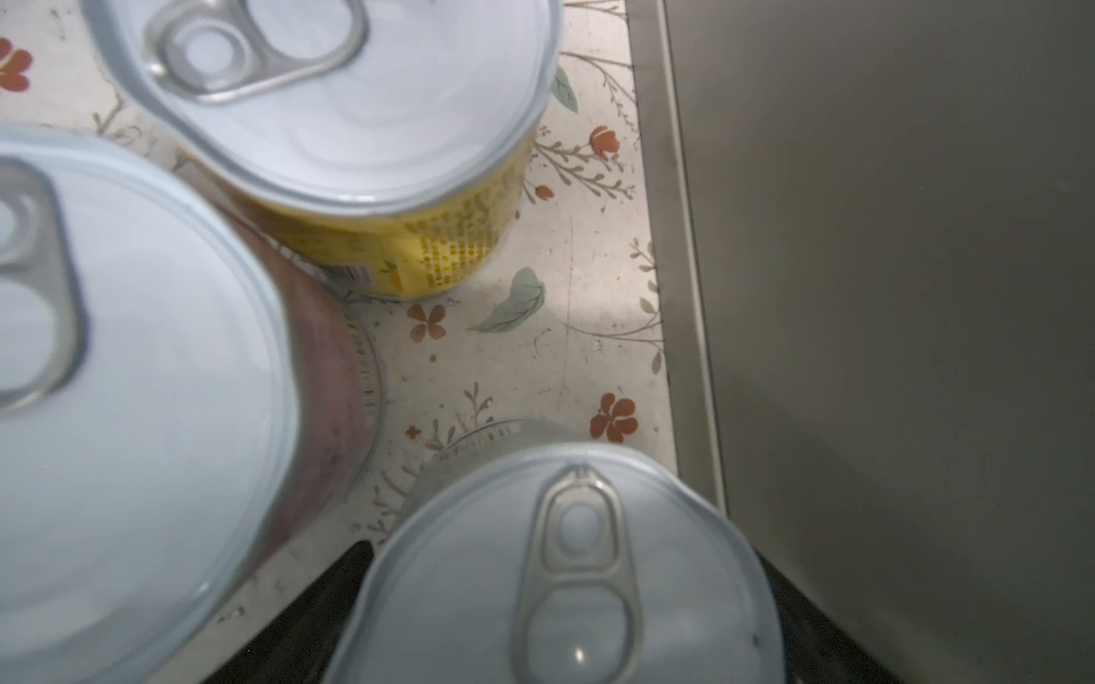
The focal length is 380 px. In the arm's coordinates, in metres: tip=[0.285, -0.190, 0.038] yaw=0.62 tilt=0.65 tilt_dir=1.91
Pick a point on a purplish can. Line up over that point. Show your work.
Purplish can: at (119, 386)
Where the gripper would land: (544, 564)
Offset right in the picture ≈ -0.067 m
Offset up in the picture ≈ 0.038 m
Picture right, in the arm's axes = (cos(yaw), sin(yaw)) = (cos(0.62), sin(0.62)) = (0.814, 0.581)
Picture up, in the arm's axes = (-sin(yaw), cos(yaw)) = (-0.581, 0.814)
Move = offset right · picture right + offset up · picture up = -0.067 · (0.814, 0.581) + 0.038 · (-0.581, 0.814) = (-0.077, -0.008) m
Goal = tip + move = (0.285, -0.190) + (-0.077, -0.008) = (0.208, -0.198) m
Distance to move = √((-0.077)² + (-0.008)²) = 0.077 m
Lined up before the move (within 0.02 m)? 0.077 ≥ 0.02, so no
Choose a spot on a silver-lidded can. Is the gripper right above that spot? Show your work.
Silver-lidded can: at (562, 592)
Where the gripper would land: (544, 564)
Offset right in the picture ≈ -0.005 m (as if seen from straight overhead; perspective puts the point's pixel right of the landing spot)
Offset up in the picture ≈ 0.008 m (as if seen from straight overhead; perspective puts the point's pixel below the landing spot)
Picture right, in the arm's axes = (cos(yaw), sin(yaw)) = (cos(0.62), sin(0.62)) = (0.814, 0.581)
Picture up, in the arm's axes = (-sin(yaw), cos(yaw)) = (-0.581, 0.814)
Move = offset right · picture right + offset up · picture up = -0.005 · (0.814, 0.581) + 0.008 · (-0.581, 0.814) = (-0.009, 0.004) m
Goal = tip + move = (0.285, -0.190) + (-0.009, 0.004) = (0.276, -0.186) m
Distance to move = √((-0.009)² + 0.004²) = 0.010 m
Lined up (within 0.02 m)? 0.010 < 0.02, so yes
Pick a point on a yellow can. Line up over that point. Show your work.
Yellow can: at (356, 119)
Where the gripper would land: (544, 564)
Offset right in the picture ≈ -0.040 m
Offset up in the picture ≈ 0.080 m
Picture right, in the arm's axes = (cos(yaw), sin(yaw)) = (cos(0.62), sin(0.62)) = (0.814, 0.581)
Picture up, in the arm's axes = (-sin(yaw), cos(yaw)) = (-0.581, 0.814)
Move = offset right · picture right + offset up · picture up = -0.040 · (0.814, 0.581) + 0.080 · (-0.581, 0.814) = (-0.079, 0.042) m
Goal = tip + move = (0.285, -0.190) + (-0.079, 0.042) = (0.206, -0.148) m
Distance to move = √((-0.079)² + 0.042²) = 0.089 m
Lined up before the move (within 0.02 m)? 0.089 ≥ 0.02, so no
